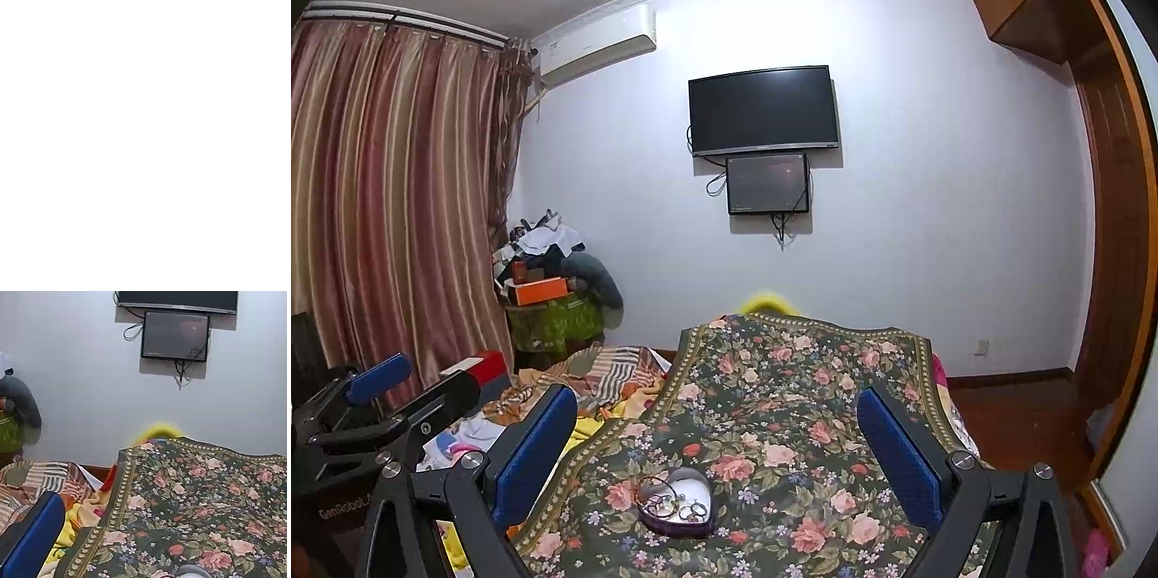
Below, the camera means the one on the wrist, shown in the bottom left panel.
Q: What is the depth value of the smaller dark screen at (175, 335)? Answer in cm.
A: 157.0
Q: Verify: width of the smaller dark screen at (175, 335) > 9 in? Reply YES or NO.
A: YES
